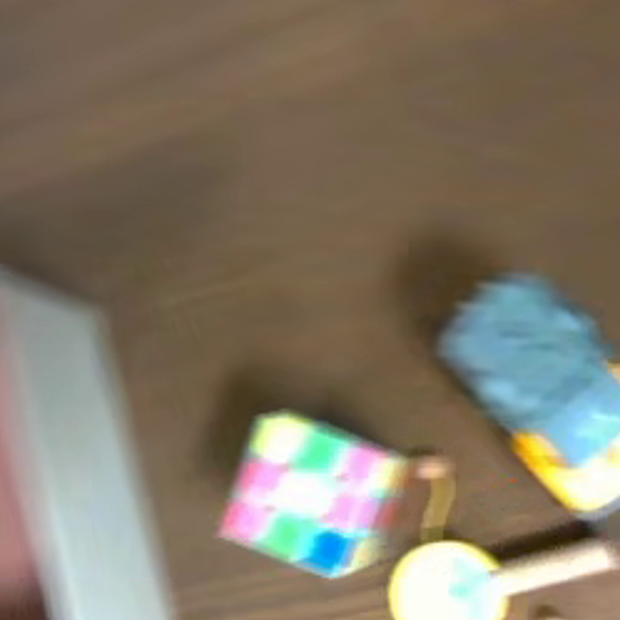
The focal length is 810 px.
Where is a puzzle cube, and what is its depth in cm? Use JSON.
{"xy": [317, 491], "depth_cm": 34.4}
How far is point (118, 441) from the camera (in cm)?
41.8
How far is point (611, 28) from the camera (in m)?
0.405
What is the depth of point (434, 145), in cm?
41.4
